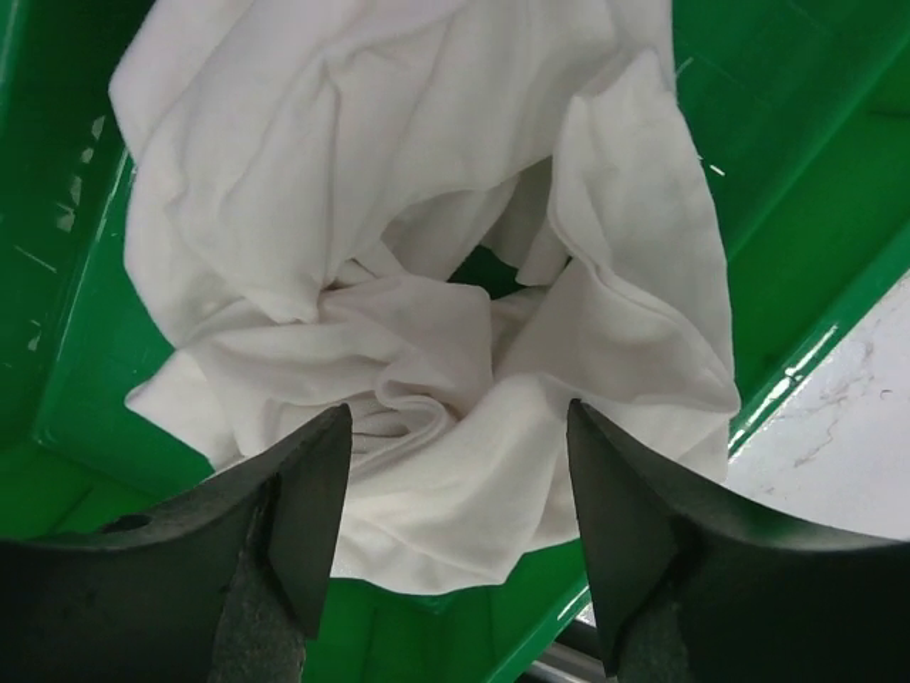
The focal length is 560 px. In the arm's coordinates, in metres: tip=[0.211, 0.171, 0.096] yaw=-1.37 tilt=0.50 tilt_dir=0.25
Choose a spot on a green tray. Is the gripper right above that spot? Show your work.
Green tray: pixel (794, 88)
Spot straight below the gripper: (458, 386)
Offset right in the image ≈ 0.116 m
Offset up in the image ≈ 0.083 m
Image right, in the arm's axes = (cos(yaw), sin(yaw)) = (cos(-1.37), sin(-1.37)) = (0.199, -0.980)
Image up, in the arm's axes = (-sin(yaw), cos(yaw)) = (0.980, 0.199)
Move = offset right × image right + offset up × image up = 0.116 × (0.199, -0.980) + 0.083 × (0.980, 0.199) = (0.104, -0.097) m
Target = tip + move = (0.211, 0.171) + (0.104, -0.097) = (0.315, 0.074) m
Distance to move = √(0.104² + (-0.097)²) = 0.142 m
Lined up (within 0.02 m)? 0.142 ≥ 0.02, so no
